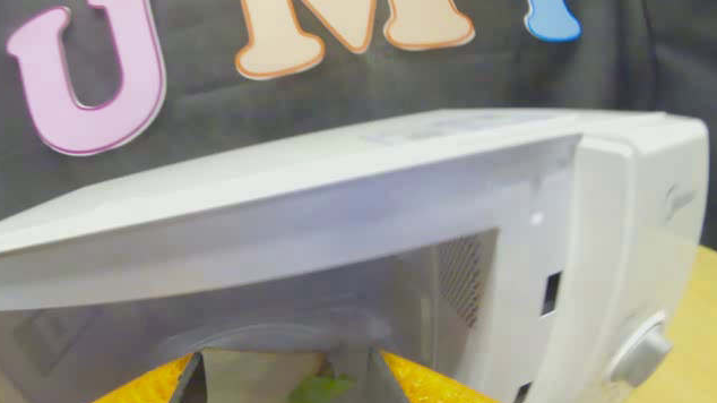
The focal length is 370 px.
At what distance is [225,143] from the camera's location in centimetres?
45.4

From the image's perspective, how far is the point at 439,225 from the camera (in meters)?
0.11

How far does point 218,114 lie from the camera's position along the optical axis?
17.39 inches

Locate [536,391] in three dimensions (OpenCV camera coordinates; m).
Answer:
(0.104, 0.113, 0.156)

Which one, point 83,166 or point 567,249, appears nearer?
point 567,249

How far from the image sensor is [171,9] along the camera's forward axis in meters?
0.39

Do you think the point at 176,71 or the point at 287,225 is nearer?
the point at 287,225

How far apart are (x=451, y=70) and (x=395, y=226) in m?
0.46

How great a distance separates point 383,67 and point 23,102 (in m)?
0.56

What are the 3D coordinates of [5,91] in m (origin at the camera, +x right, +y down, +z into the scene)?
(-0.545, -0.213, 0.343)

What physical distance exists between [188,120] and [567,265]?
0.46 meters

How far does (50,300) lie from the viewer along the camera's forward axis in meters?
0.09

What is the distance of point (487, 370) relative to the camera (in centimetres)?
15.1

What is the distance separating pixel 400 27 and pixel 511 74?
0.650ft

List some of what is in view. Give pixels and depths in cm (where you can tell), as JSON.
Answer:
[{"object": "white microwave oven", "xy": [570, 245], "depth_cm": 12.7}, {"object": "round knob", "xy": [640, 352]}]

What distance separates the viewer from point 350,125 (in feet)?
1.57

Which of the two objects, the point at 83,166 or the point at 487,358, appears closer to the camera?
the point at 487,358

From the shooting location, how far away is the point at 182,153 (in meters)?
0.45
